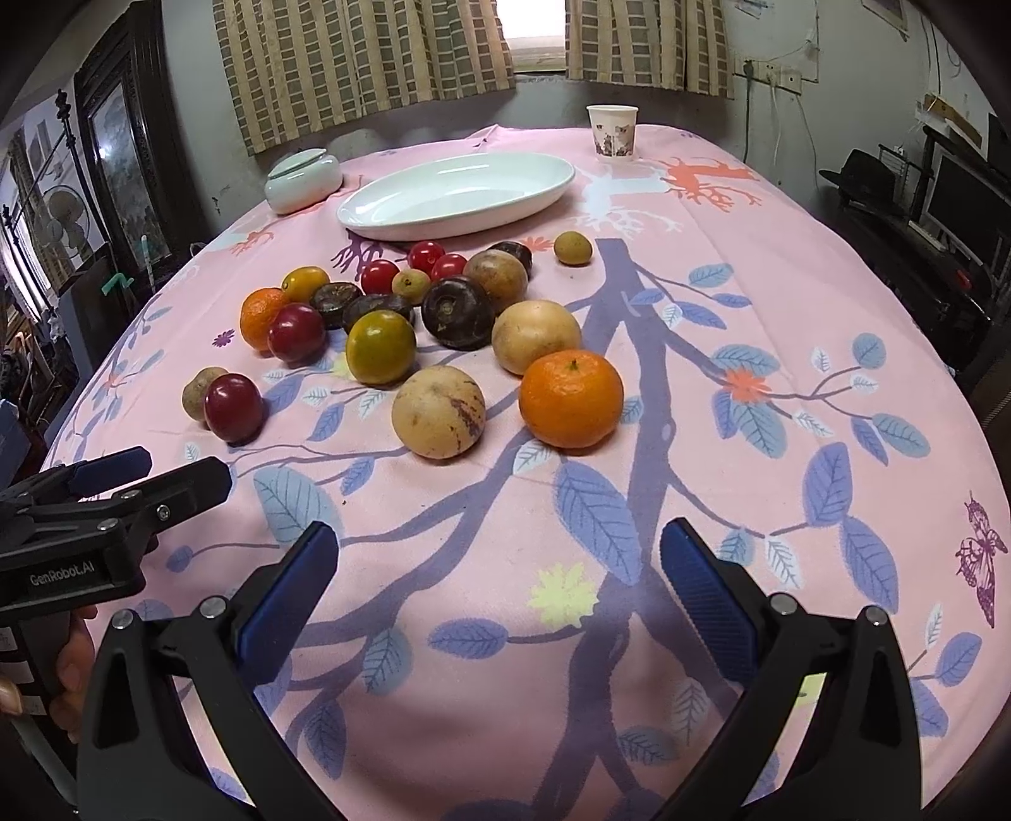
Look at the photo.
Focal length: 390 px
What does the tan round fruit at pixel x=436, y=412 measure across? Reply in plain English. The tan round fruit at pixel x=436, y=412: about 39 mm.
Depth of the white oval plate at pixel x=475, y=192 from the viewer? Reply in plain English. I'd say 389 mm.
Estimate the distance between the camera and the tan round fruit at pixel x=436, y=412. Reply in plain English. 153 mm or so.
